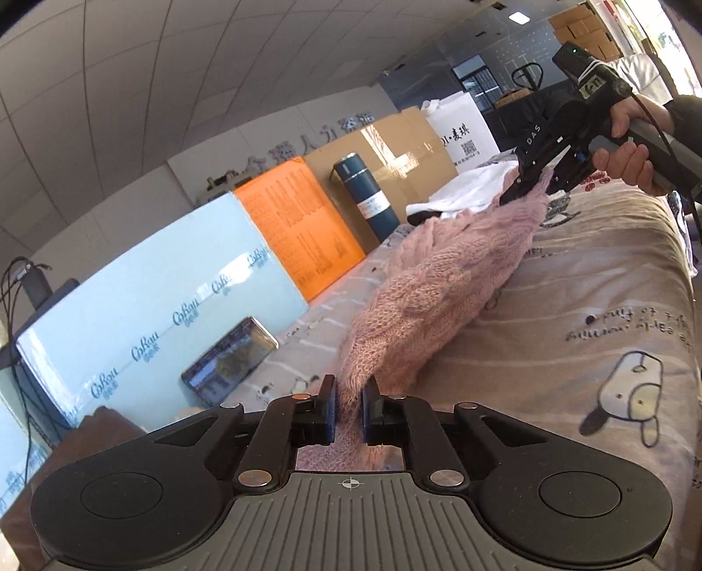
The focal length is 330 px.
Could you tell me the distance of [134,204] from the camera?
3.379 m

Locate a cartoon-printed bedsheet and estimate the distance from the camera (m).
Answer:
[592, 281], 0.203 m

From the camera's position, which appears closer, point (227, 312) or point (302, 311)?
point (227, 312)

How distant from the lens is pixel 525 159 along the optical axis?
25.7 centimetres

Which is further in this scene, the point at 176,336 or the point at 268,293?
the point at 268,293

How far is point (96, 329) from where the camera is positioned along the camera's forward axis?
0.366 m

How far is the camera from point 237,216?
0.568 m

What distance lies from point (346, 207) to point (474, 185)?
296 millimetres

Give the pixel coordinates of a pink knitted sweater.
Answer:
[443, 281]

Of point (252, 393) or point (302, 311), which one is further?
point (302, 311)

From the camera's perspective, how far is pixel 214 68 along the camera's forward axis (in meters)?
2.333

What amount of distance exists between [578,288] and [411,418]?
0.202 metres

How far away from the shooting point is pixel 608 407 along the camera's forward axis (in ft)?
0.383

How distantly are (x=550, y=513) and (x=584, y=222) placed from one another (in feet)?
1.112

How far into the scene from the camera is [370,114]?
5.571 meters

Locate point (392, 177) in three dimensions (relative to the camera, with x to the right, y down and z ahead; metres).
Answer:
(0.103, -0.323, 0.801)

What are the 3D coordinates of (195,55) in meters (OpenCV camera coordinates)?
(-1.327, -2.089, 1.939)

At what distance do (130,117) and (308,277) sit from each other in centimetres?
292.1

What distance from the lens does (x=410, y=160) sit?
81.9cm
